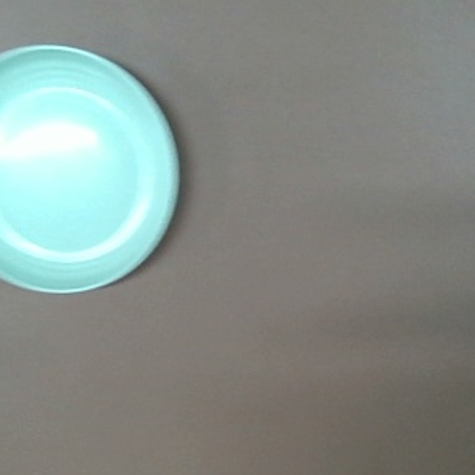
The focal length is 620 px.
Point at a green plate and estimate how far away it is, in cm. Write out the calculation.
Position in the image: (54, 155)
Edge pixels: (54, 47), (54, 290)
Apparent size = 290 - 47 = 243 px
Real size ≈ 19.8 cm
Distance from the camera = focal length × real size / apparent size = 620 × 19.8 / 243 = 50.5 cm
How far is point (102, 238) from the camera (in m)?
0.535
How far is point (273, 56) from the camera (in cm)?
50.1
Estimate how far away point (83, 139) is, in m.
0.518
